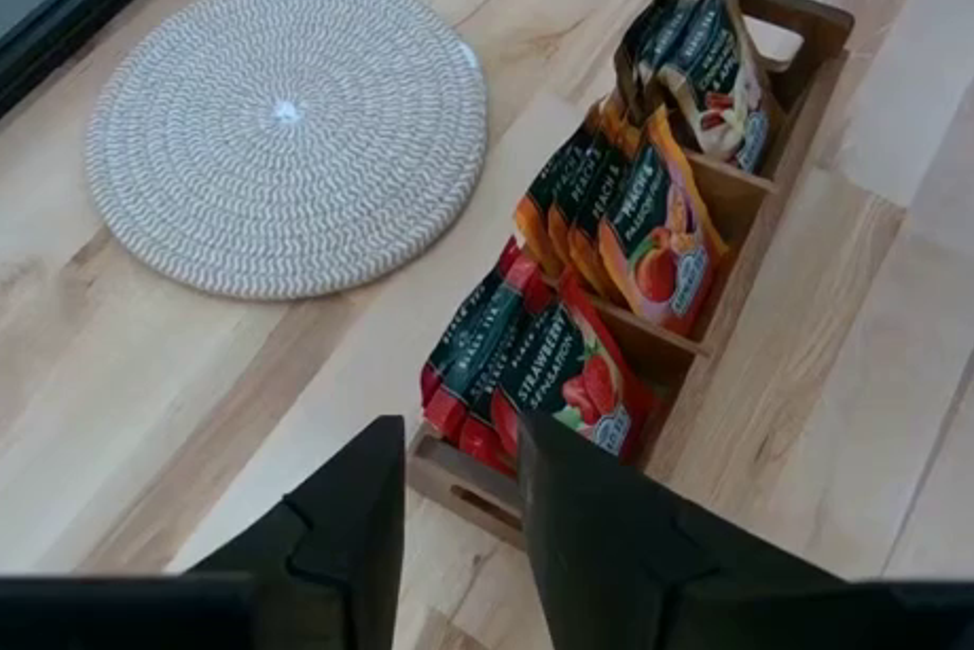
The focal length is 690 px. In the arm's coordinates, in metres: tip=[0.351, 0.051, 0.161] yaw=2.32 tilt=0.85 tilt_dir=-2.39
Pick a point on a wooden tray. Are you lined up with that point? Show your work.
Wooden tray: at (744, 195)
Going straight down, the gripper lands at: (434, 594)
Offset right in the image ≈ 0.122 m
Offset up in the image ≈ 0.136 m
Image right, in the arm's axes = (cos(yaw), sin(yaw)) = (cos(2.32), sin(2.32)) = (-0.681, 0.732)
Image up, in the arm's axes = (-sin(yaw), cos(yaw)) = (-0.732, -0.681)
Move = offset right × image right + offset up × image up = 0.122 × (-0.681, 0.732) + 0.136 × (-0.732, -0.681) = (-0.183, -0.003) m
Target = tip + move = (0.351, 0.051) + (-0.183, -0.003) = (0.168, 0.048) m
Length of the move = √((-0.183)² + (-0.003)²) = 0.183 m
Lined up (within 0.02 m)? 0.183 ≥ 0.02, so no
